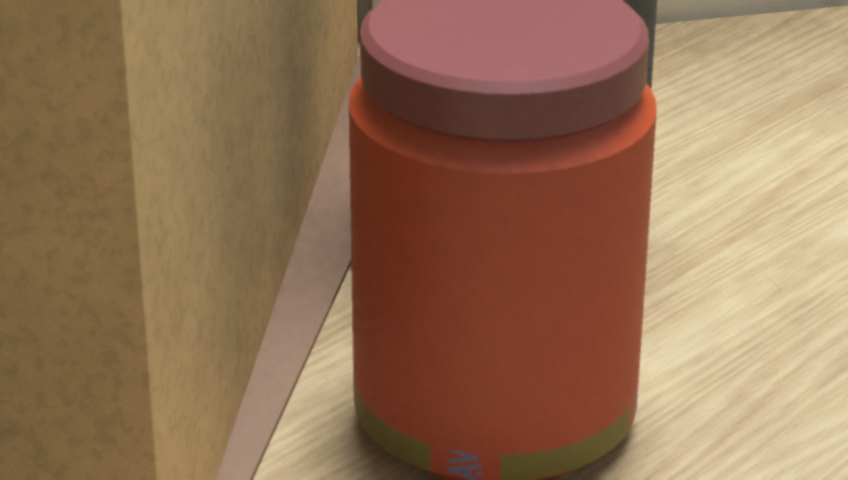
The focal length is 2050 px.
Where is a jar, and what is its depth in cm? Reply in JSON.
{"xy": [499, 232], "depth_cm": 46.2}
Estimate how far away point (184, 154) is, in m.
0.446
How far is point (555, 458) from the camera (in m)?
0.496
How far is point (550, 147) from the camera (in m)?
0.457
